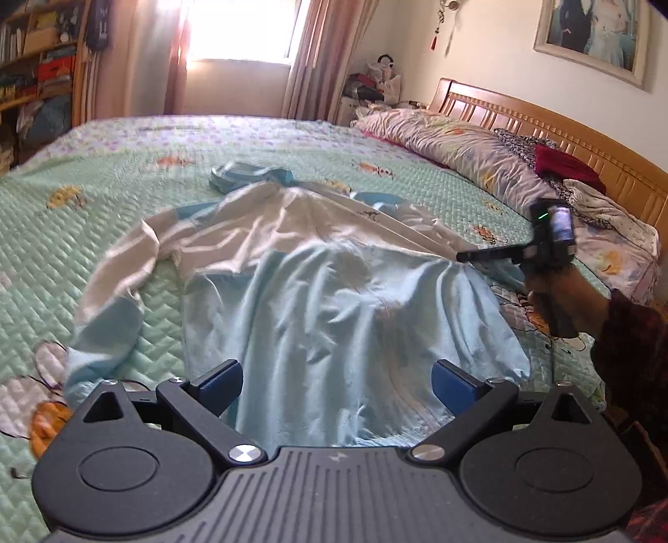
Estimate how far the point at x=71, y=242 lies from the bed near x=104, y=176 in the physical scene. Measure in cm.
Around 29.3 cm.
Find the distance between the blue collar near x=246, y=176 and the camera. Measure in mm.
Around 533 mm.
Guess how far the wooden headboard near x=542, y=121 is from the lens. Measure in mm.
Around 1200 mm.
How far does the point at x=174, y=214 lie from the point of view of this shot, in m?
Around 0.377 m.
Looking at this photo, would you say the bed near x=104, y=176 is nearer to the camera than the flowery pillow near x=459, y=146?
Yes.
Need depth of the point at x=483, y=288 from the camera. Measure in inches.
Around 16.8 in.
